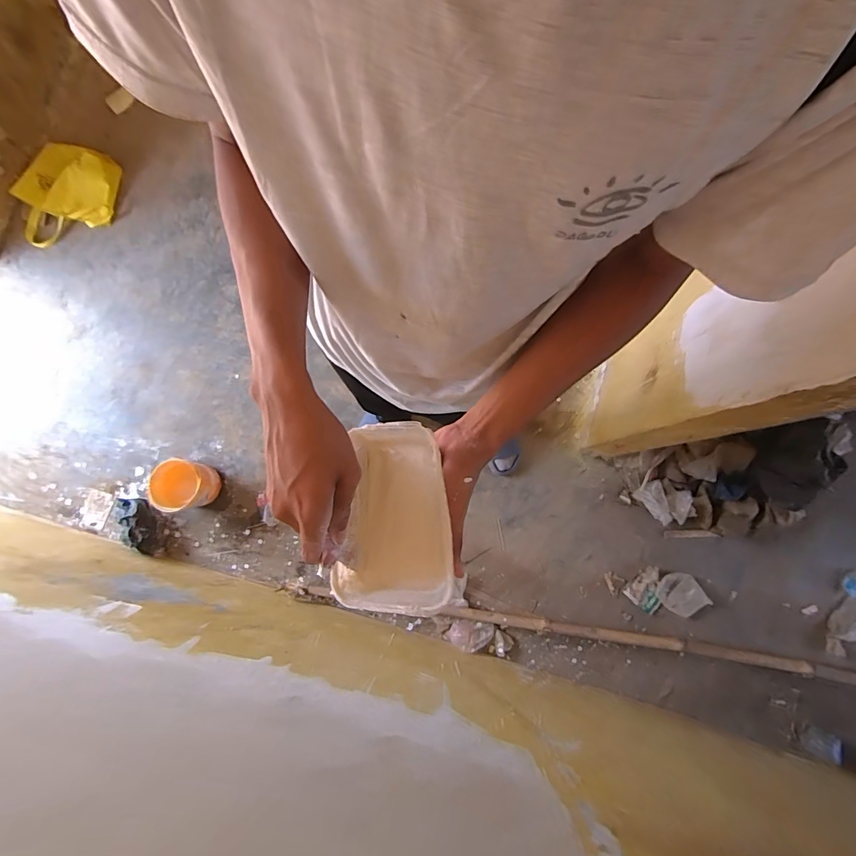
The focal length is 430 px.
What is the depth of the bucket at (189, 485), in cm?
139.0
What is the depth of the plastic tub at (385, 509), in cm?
40.7
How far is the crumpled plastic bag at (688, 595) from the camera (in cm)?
137.9
